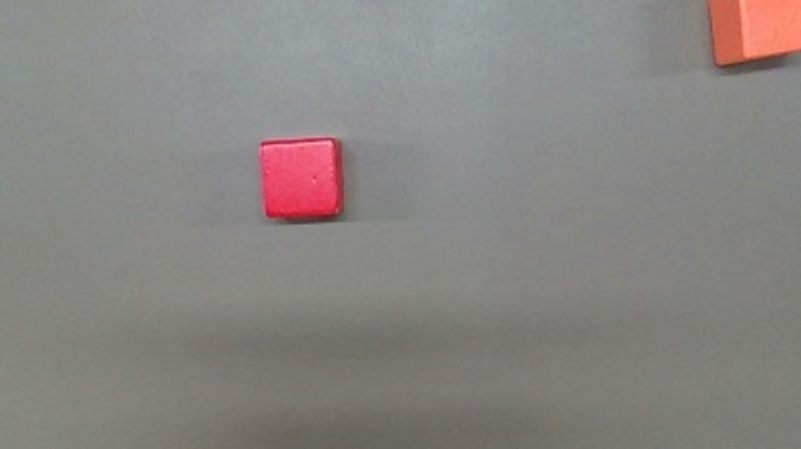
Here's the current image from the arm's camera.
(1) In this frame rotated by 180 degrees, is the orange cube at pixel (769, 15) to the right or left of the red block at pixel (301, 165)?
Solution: left
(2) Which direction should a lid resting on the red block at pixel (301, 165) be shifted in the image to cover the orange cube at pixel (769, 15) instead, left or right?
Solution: right
